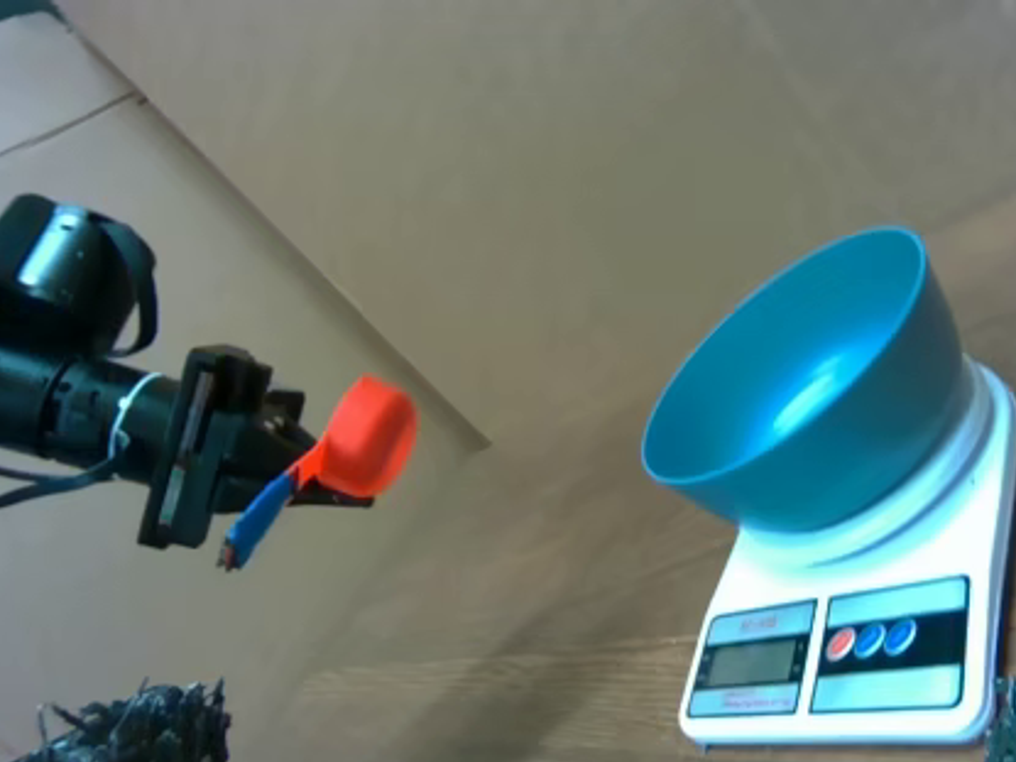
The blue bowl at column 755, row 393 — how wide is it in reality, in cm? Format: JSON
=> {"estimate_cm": 13.6}
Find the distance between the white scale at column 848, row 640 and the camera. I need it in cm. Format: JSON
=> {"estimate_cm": 33.2}
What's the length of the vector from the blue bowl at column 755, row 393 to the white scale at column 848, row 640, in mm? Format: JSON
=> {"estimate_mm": 167}
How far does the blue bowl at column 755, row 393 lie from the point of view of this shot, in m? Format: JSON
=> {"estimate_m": 0.457}
